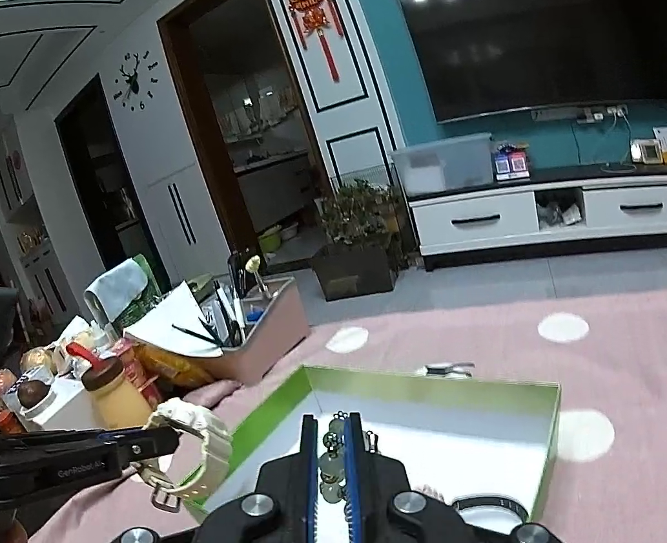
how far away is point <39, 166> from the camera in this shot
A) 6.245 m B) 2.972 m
B
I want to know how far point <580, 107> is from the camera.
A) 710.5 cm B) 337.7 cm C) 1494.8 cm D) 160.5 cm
D
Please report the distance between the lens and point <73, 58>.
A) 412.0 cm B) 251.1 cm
B
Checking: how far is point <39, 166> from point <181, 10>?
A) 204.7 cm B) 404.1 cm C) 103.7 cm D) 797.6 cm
A
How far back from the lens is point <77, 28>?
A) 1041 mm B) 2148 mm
B
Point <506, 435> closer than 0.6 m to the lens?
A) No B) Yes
B
